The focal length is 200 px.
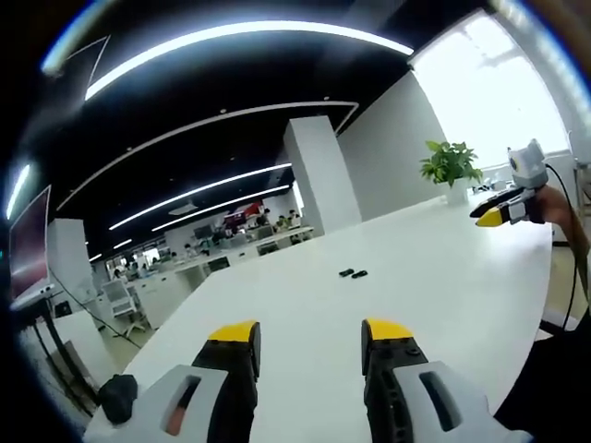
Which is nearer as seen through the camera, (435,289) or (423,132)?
(435,289)

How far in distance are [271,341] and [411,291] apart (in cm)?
22.0

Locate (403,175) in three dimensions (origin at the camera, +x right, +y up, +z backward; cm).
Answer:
(136.4, 80.4, -241.7)

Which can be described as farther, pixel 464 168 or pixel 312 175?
pixel 312 175

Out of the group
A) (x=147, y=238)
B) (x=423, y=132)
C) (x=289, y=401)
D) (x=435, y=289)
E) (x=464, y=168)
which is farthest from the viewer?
(x=147, y=238)

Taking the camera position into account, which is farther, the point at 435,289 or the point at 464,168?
the point at 464,168

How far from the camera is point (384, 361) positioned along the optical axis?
2.53 inches

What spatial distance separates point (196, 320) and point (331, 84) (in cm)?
322.1

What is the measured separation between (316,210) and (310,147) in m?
1.019

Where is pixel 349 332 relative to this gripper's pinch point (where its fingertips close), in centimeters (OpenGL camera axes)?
(5.8, -7.3, -9.5)

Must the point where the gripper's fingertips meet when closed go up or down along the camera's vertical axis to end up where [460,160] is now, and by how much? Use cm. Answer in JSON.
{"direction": "up", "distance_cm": 39.4}

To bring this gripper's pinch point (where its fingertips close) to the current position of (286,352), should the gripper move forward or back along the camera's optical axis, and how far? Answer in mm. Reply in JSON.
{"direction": "forward", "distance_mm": 89}

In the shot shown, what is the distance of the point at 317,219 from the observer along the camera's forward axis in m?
2.961

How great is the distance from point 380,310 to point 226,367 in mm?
233

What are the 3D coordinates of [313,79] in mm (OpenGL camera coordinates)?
(125, 2230, -2216)

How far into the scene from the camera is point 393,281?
12.33 inches

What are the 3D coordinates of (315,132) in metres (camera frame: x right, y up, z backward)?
(0.170, 1.645, -2.905)

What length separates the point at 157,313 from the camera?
83.34 inches

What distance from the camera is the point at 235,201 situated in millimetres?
4856

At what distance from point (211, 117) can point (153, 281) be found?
2.659 meters

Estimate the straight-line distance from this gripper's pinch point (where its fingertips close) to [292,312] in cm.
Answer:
21.9

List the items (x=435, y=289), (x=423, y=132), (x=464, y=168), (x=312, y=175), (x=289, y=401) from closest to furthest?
1. (x=289, y=401)
2. (x=435, y=289)
3. (x=464, y=168)
4. (x=423, y=132)
5. (x=312, y=175)

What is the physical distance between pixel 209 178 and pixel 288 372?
4794 millimetres

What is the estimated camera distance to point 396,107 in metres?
2.107

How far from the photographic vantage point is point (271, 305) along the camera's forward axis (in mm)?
378

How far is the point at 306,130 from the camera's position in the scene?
9.417 ft

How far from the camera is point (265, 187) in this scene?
15.936 ft
